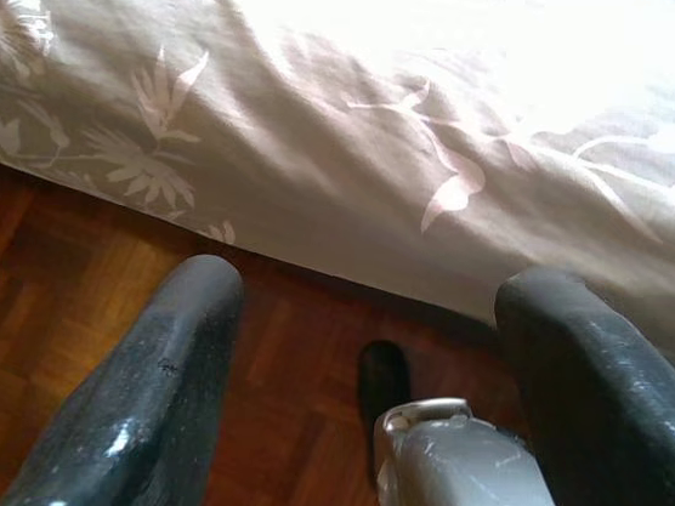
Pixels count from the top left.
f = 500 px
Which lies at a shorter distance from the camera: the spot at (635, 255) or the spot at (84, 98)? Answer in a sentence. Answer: Between the spot at (635, 255) and the spot at (84, 98), the one more in the foreground is the spot at (635, 255).
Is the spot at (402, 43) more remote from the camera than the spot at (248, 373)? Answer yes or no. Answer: No.
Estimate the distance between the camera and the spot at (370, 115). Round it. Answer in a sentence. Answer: In this image, the depth of the spot at (370, 115) is roughly 11 inches.
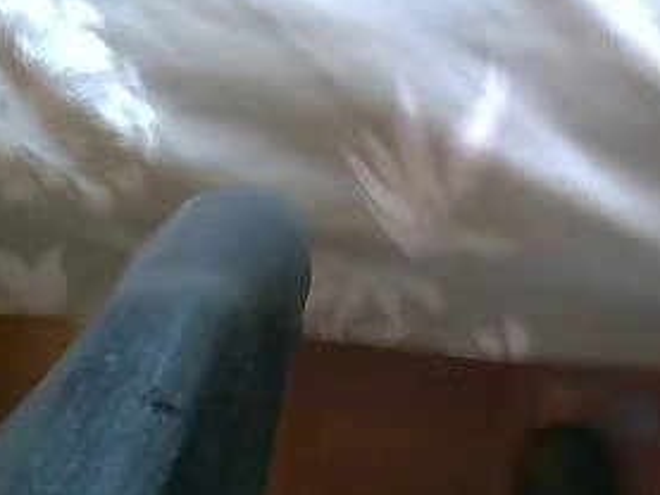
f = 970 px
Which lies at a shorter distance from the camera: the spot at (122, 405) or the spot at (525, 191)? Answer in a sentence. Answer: Between the spot at (122, 405) and the spot at (525, 191), the one more in the foreground is the spot at (122, 405).
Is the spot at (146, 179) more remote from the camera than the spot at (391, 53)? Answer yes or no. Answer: Yes.
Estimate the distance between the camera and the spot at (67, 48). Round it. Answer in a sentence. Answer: In this image, the depth of the spot at (67, 48) is roughly 12 inches.
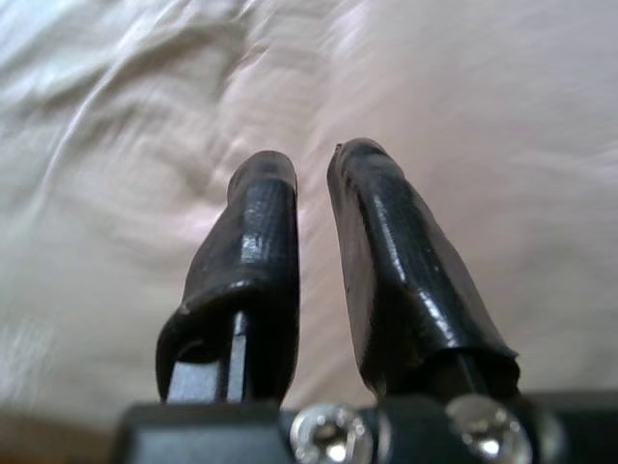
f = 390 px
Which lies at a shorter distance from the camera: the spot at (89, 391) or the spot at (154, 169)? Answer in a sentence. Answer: Between the spot at (89, 391) and the spot at (154, 169), the one more in the foreground is the spot at (89, 391).
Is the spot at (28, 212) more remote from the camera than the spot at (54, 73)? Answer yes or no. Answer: No.
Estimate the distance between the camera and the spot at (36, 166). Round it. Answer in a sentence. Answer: In this image, the depth of the spot at (36, 166) is roughly 14 inches.
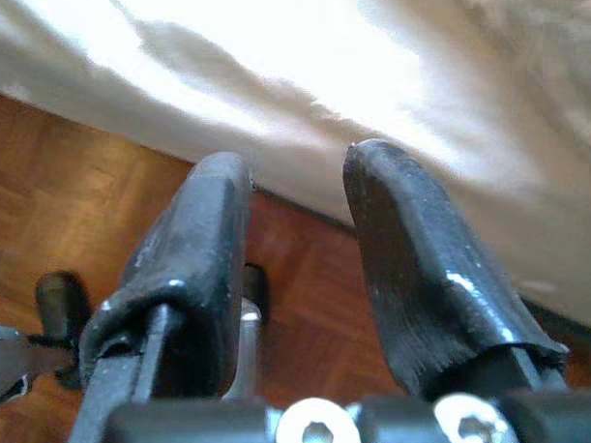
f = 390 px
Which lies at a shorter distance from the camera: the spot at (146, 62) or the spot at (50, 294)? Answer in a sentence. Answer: Between the spot at (146, 62) and the spot at (50, 294), the one more in the foreground is the spot at (146, 62).
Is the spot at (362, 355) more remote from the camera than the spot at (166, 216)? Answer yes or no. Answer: Yes.
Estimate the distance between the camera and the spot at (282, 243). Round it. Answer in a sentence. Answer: In this image, the depth of the spot at (282, 243) is roughly 29 inches.
